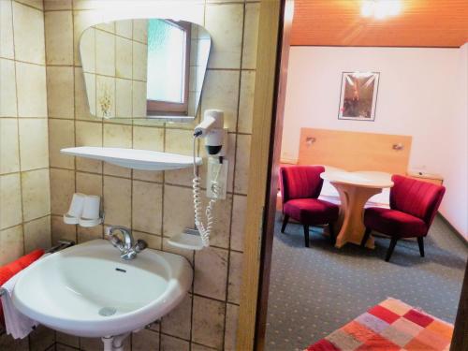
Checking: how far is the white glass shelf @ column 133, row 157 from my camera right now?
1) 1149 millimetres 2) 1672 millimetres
2
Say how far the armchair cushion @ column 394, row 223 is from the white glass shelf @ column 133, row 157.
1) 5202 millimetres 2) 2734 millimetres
2
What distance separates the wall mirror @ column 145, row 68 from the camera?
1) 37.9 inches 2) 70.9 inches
2
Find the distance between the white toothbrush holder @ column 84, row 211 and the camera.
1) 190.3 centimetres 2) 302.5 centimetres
1
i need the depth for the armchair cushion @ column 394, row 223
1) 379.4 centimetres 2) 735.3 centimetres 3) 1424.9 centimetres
1
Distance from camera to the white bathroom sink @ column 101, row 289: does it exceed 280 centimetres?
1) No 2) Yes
1
